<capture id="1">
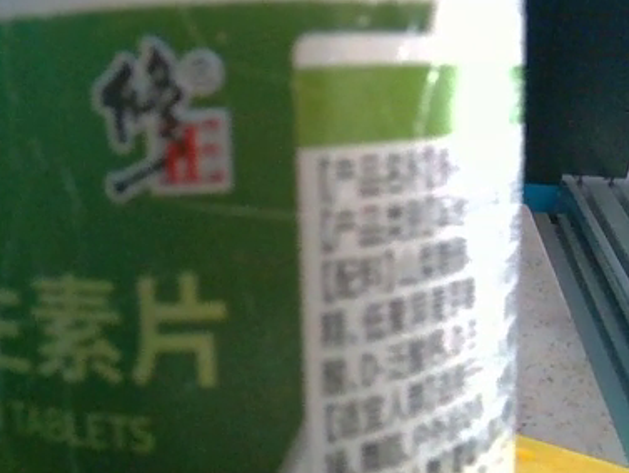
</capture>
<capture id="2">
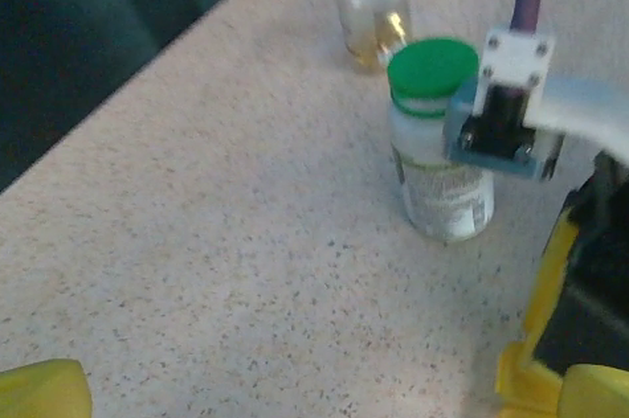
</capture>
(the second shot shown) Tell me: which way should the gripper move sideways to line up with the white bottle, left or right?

right

